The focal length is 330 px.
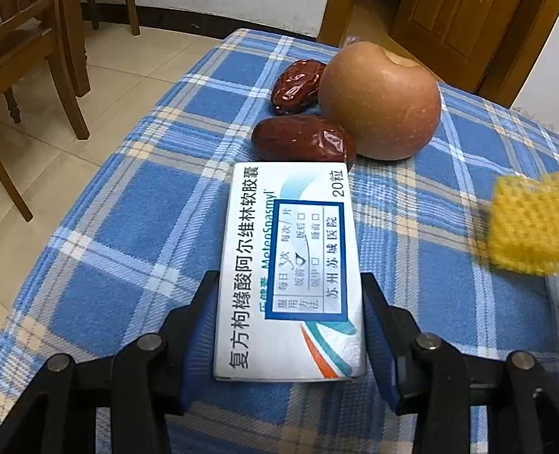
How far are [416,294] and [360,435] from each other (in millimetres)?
69

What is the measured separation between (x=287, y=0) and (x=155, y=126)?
1.38 m

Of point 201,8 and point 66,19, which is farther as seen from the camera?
point 201,8

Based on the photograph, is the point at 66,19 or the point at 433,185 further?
the point at 66,19

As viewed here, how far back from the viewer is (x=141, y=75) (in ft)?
3.88

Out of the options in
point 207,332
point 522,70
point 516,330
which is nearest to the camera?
point 207,332

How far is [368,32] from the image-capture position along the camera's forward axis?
182.9 cm

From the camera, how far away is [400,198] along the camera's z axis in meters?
0.17

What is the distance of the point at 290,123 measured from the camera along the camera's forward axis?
16.0cm

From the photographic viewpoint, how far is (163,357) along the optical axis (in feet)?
0.25

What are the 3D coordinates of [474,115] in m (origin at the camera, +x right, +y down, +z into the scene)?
(0.181, -0.101, 0.252)

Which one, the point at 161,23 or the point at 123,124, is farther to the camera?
the point at 161,23

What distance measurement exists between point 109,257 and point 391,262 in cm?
12.9

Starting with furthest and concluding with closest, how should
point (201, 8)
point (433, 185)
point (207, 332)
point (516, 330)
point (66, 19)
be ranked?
point (201, 8) > point (66, 19) > point (433, 185) > point (516, 330) > point (207, 332)

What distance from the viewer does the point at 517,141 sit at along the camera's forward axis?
9.48 inches

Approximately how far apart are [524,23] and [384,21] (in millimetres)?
1355

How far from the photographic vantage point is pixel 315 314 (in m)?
0.10

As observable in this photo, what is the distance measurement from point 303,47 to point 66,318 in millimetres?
289

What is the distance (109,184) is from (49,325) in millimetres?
79

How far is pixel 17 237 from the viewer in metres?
0.70

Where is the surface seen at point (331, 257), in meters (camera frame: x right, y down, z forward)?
(0.018, 0.011, 0.114)

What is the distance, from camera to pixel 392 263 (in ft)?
0.49

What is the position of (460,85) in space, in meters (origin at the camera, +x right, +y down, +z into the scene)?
(1.001, -0.763, 1.484)
